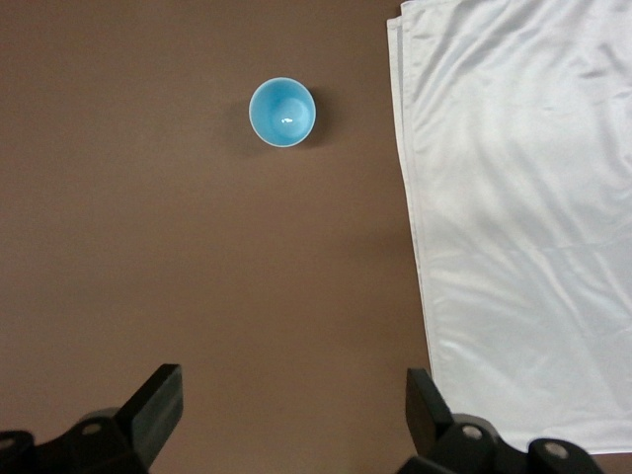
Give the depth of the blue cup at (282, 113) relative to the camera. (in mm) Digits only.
511
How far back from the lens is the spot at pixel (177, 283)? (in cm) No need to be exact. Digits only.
58
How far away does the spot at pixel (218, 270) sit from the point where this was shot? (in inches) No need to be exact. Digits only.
22
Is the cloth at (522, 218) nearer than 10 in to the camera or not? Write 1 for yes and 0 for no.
0
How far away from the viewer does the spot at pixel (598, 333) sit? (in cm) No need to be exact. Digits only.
56
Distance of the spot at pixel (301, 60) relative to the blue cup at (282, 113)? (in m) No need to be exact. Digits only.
0.07
